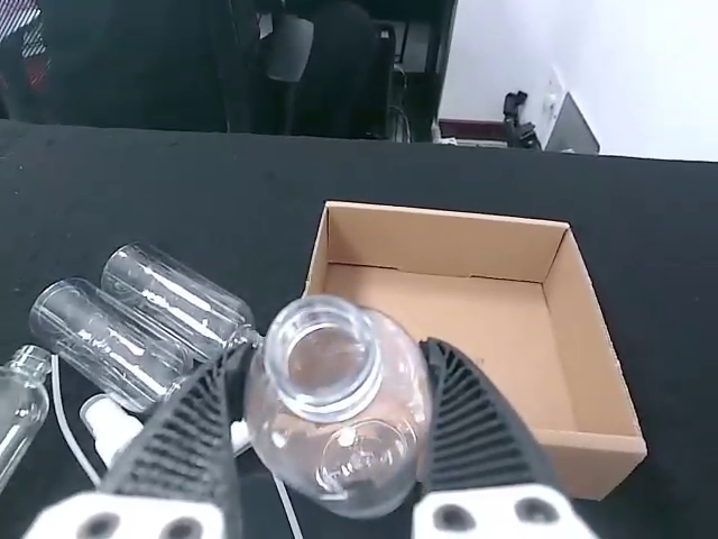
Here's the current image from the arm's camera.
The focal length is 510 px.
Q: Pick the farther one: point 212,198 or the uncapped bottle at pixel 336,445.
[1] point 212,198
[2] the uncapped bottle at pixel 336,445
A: [1]
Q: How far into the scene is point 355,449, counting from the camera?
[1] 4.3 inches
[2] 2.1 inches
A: [1]
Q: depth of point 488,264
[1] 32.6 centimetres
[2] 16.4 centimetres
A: [1]
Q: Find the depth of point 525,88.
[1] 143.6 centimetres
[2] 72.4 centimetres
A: [1]
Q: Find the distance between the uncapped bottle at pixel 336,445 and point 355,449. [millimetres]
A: 4 millimetres
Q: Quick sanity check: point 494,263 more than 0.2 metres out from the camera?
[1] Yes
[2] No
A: [1]
